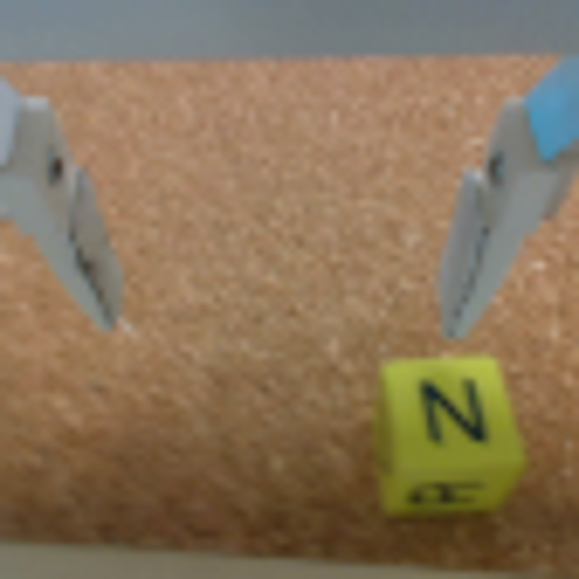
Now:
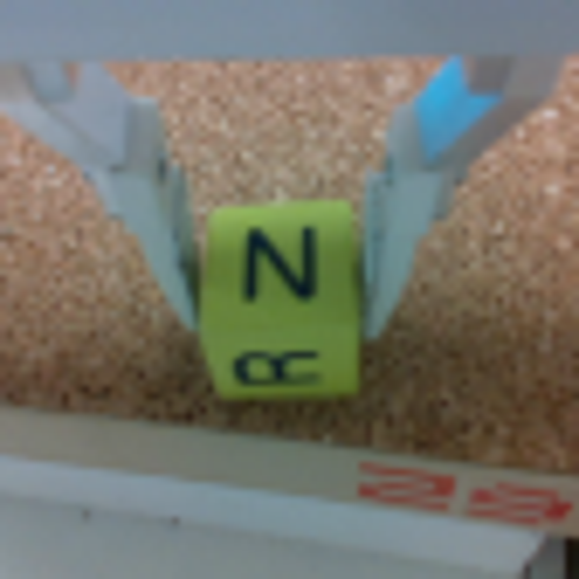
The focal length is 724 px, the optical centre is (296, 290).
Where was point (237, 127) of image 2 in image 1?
[285, 279]
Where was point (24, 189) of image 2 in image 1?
[106, 343]
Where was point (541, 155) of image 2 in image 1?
[539, 302]
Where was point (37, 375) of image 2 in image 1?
[157, 522]
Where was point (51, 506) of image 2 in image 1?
out of view
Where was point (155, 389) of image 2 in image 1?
[262, 529]
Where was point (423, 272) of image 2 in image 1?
hidden
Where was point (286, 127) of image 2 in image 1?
[327, 278]
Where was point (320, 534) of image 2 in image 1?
out of view
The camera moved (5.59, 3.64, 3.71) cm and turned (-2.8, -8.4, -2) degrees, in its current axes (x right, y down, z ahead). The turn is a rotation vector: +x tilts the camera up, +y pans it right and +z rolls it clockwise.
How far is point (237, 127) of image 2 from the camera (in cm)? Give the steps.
In image 1: (285, 279)
Lens distortion: small
Without the rotation = (285, 279) rotated by (2.8, 8.4, 2) degrees = (393, 245)
Shift in x = 393 − 237 = 156 px
Pixels from centre = 393 − 296 = 97 px
Depth = (focal length × move right − pixels from centre × move ahead) / shift = (724 × 5.59 − 97 × 3.71) / 156 = (4047.16 − 359.87) / 156 = 3687.29 / 156 = 23.6 cm
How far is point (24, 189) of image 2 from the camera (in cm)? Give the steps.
In image 1: (106, 343)
Lens distortion: small
Without the rotation = (106, 343) rotated by (2.8, 8.4, 2) degrees = (215, 302)
Shift in x = 215 − 24 = 191 px
Pixels from centre = 215 − 296 = -81 px
Depth = (focal length × move right − pixels from centre × move ahead) / shift = (724 × 5.59 − (-81) × 3.71) / 191 = (4047.16 − (-300.51)) / 191 = 4347.67 / 191 = 22.8 cm
